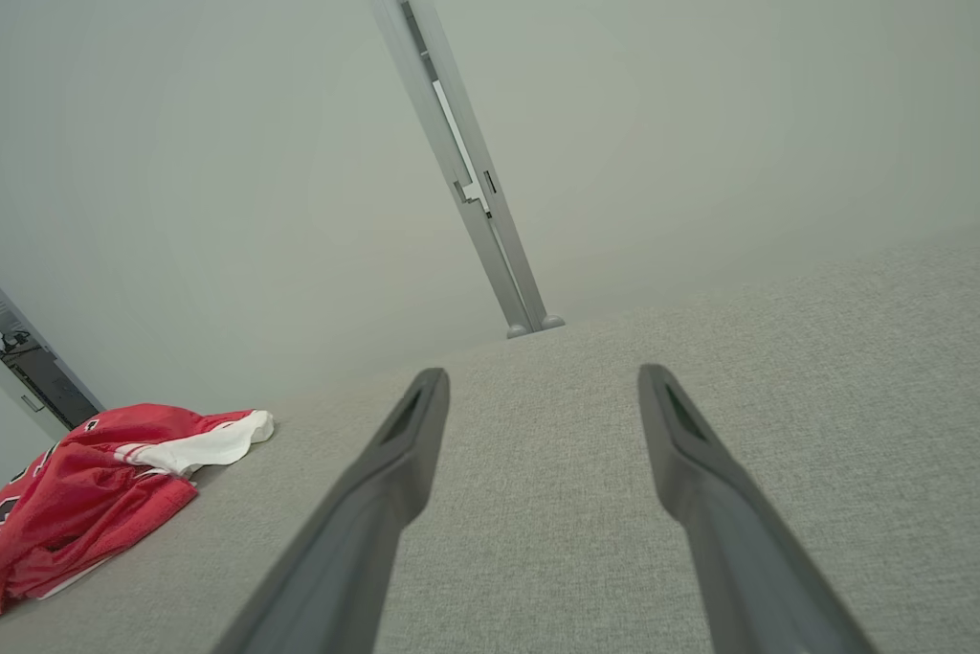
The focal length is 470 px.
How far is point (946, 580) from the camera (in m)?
0.175
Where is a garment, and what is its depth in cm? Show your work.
Pixel: (102, 486)
Edge pixels: (53, 446), (125, 549)
Apparent size = sqrt((125 - 53)**2 + (549 - 446)**2) = 126 px
True size ~ 10.9 cm
Distance = focal length * true size / apparent size = 470 * 10.9 / 126 = 40.7 cm
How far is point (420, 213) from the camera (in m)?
0.760
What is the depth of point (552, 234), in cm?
75.2
